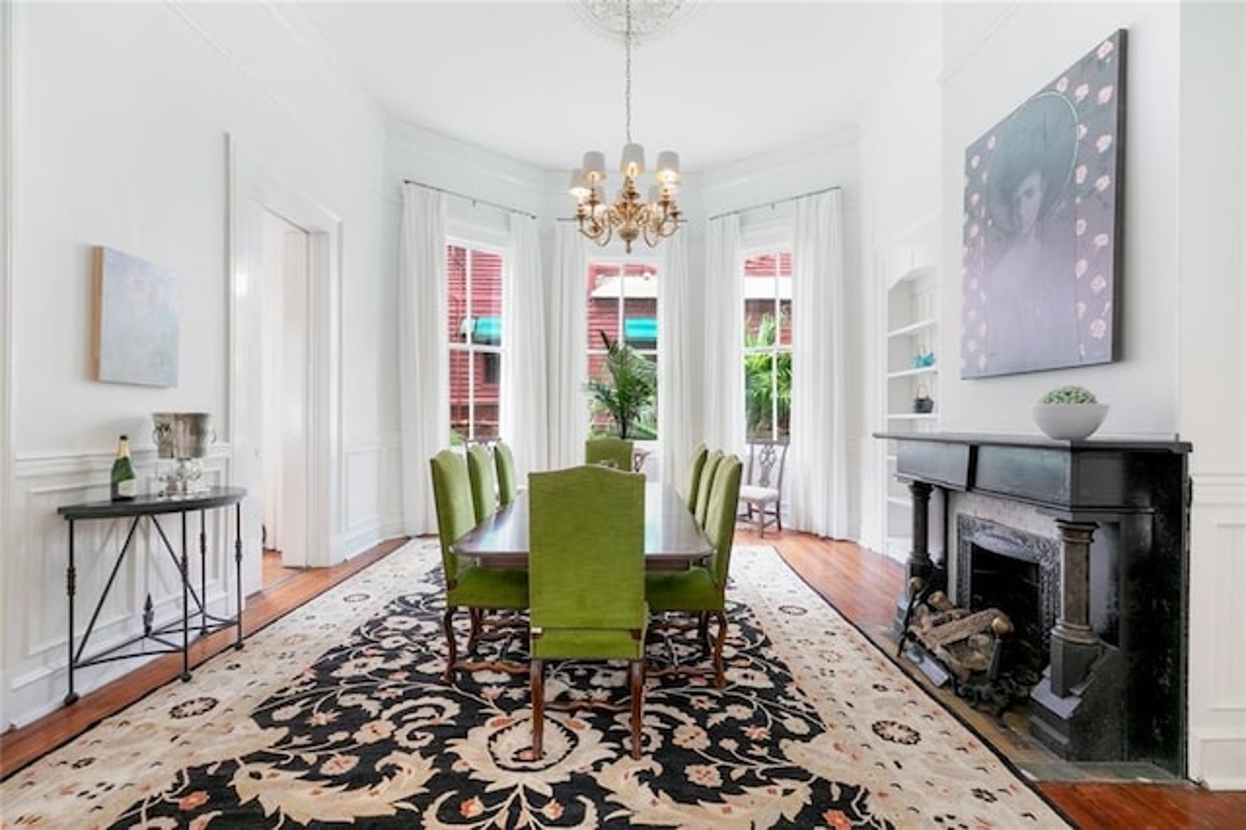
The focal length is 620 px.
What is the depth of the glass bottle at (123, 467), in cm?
266.6
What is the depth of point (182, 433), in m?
2.836
